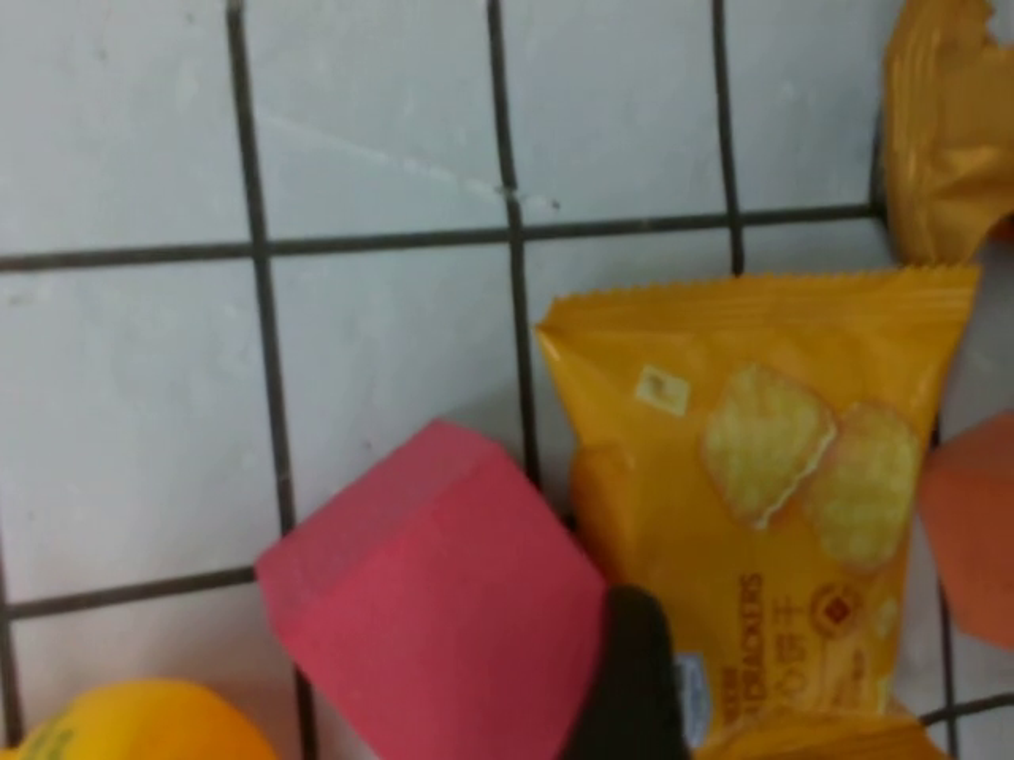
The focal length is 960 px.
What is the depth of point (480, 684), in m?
0.117
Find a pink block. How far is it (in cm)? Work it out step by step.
Pixel: (434, 600)
Opposite edges: (338, 707), (568, 533)
Span in pixels = √((568 - 338)² + (707 - 533)²) = 288 px
True span ≈ 3.5 cm
Distance = focal length · true span / span in pixels = 960 · 3.5 / 288 = 11.7 cm
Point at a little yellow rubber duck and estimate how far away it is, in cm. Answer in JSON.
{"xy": [138, 719], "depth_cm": 11.7}
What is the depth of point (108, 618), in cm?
13.8
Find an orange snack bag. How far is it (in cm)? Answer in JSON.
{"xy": [751, 412], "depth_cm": 13.9}
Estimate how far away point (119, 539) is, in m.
0.138
